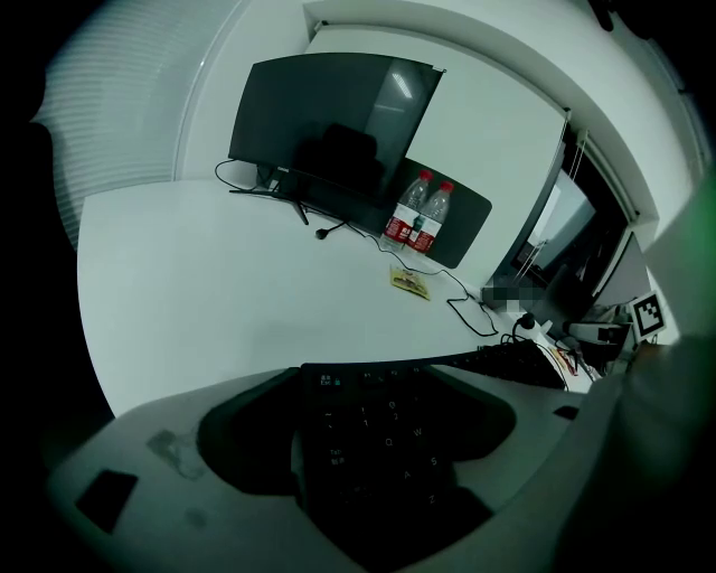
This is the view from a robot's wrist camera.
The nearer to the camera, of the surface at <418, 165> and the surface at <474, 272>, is the surface at <418, 165>.
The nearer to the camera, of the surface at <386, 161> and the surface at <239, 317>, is the surface at <239, 317>.
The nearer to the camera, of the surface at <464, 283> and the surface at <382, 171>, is the surface at <382, 171>.
